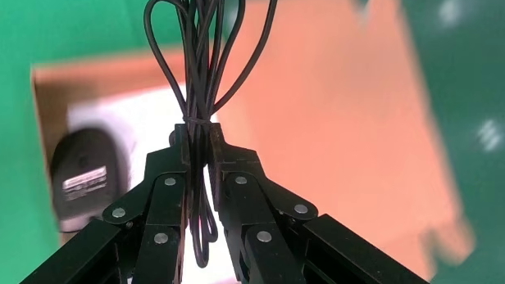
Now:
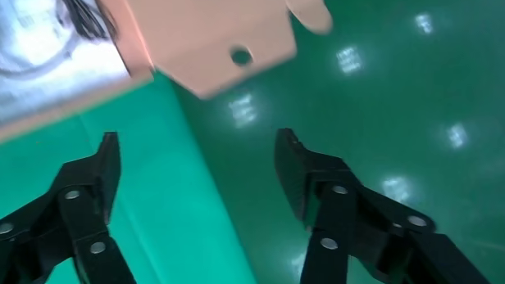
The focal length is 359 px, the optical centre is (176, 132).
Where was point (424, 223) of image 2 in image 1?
on the gripper
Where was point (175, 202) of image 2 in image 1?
out of view
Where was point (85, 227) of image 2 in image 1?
on the gripper
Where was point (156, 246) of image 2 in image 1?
out of view
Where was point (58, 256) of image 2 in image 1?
on the gripper
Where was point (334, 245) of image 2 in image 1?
on the gripper
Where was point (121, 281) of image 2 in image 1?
on the gripper
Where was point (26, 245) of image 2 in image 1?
on the gripper
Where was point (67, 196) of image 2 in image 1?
on the gripper
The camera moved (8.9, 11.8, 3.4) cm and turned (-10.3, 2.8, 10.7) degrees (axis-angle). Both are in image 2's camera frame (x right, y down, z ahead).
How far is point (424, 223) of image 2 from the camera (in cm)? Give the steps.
Match in image 1: it moves with the camera, so can't triangulate
Depth by eye ≈ 9.9 cm
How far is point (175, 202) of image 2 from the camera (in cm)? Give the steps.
Match in image 1: out of view, so can't triangulate
Depth by eye ≈ 35.1 cm
